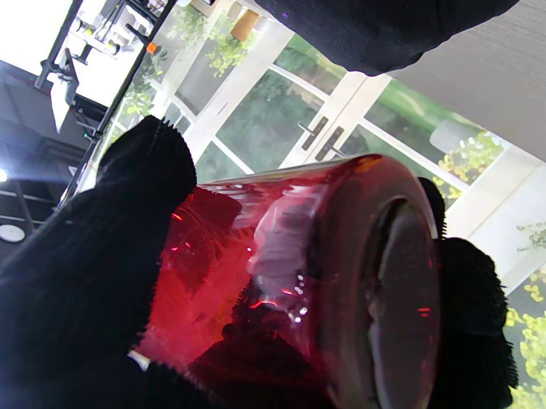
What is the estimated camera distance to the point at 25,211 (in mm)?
2922

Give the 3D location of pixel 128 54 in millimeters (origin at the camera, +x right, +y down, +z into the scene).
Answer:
(-1028, -1067, 2254)

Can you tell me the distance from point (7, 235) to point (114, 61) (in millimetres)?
1778

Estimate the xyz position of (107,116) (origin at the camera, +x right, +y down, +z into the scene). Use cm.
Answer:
(-56.3, -29.9, 107.5)

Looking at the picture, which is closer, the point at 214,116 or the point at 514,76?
the point at 514,76

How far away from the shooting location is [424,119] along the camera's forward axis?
507 millimetres

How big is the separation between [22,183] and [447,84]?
3.84 m

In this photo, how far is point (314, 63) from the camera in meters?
0.64

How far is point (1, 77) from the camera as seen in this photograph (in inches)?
120.48

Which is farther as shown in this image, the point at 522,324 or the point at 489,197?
the point at 489,197

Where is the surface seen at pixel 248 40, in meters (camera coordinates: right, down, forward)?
(-0.059, -0.402, 0.780)

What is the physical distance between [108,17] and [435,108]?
7.189ft

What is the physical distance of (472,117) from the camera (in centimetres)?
44.5

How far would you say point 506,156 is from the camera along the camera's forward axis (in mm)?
438

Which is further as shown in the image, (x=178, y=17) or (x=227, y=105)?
(x=178, y=17)

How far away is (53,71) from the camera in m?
1.57

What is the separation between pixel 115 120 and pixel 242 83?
529 mm

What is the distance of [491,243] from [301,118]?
1.293 feet

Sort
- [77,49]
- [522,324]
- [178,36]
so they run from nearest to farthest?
[522,324]
[178,36]
[77,49]

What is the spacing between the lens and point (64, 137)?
3.57 meters

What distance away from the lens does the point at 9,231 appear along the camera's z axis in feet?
8.88

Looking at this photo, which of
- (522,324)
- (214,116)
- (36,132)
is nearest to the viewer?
(522,324)

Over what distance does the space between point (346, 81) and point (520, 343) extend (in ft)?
1.62
